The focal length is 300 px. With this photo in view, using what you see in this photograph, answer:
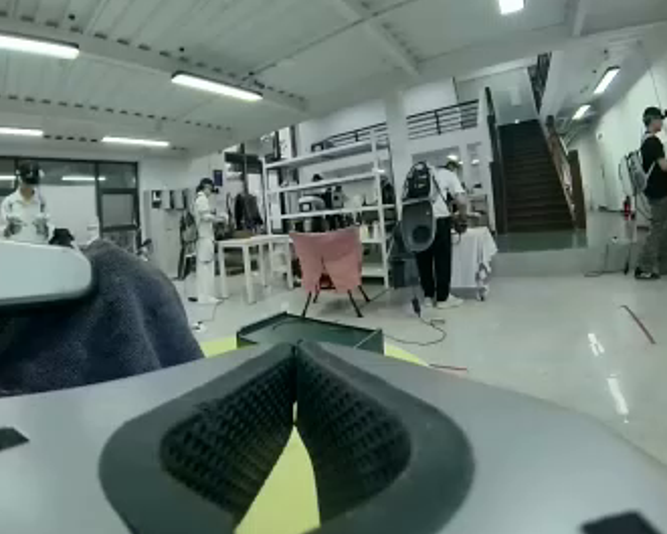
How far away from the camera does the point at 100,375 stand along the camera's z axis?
4.81 inches

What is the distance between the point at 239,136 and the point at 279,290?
269.9cm

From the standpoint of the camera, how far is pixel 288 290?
13.653 ft

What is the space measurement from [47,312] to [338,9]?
9.444 ft

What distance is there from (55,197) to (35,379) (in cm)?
606.1

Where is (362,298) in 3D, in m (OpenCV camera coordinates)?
(0.331, 0.357, 3.555)

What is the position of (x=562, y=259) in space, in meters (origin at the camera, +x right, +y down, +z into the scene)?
(2.714, 0.029, 3.301)

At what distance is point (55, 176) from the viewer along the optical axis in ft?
12.68

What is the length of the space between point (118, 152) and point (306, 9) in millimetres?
4126

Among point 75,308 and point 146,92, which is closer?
point 75,308

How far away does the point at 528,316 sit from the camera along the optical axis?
2405 mm

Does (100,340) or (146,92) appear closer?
(100,340)

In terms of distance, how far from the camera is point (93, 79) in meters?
2.58

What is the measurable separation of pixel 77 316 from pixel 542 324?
9.007 ft

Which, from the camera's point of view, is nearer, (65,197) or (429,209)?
(429,209)

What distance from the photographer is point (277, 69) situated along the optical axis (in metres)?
3.25

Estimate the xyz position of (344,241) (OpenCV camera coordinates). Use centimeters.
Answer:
(10.2, -22.2, 277.1)

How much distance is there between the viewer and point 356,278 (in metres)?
2.91

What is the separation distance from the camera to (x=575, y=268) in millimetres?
3215

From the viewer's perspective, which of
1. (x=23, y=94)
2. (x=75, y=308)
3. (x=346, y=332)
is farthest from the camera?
(x=23, y=94)

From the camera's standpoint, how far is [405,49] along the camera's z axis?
3085 millimetres

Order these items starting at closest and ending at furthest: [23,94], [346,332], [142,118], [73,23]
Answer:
[346,332] < [73,23] < [23,94] < [142,118]

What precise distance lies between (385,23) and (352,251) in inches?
93.29
